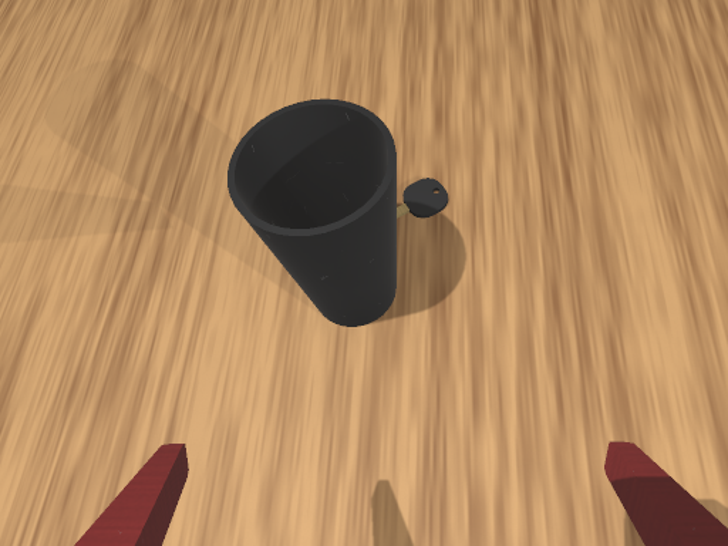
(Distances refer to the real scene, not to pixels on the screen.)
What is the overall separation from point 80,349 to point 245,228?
116mm

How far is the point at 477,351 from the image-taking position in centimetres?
28.1

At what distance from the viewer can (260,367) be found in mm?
294

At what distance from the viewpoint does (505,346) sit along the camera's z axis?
11.03 inches

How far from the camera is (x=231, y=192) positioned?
21.2 centimetres

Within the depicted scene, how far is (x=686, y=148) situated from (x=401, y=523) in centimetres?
26.0

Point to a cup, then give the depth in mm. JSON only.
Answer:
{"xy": [322, 186], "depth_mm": 268}

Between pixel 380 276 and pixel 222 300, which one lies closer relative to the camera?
pixel 380 276

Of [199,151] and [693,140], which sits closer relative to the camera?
[693,140]

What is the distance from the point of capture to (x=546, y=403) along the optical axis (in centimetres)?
26.4

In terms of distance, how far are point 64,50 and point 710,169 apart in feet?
1.552

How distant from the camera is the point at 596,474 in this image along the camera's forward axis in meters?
0.247

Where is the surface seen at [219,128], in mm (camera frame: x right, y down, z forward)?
(-99, -99, 381)

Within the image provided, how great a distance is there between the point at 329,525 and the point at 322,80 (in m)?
0.286

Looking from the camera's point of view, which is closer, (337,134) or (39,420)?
(337,134)

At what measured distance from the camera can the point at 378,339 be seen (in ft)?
0.957

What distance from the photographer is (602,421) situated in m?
0.257

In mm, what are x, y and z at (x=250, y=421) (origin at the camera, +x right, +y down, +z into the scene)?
(-57, 75, 281)

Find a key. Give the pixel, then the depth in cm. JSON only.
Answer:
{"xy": [423, 198], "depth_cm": 32.6}
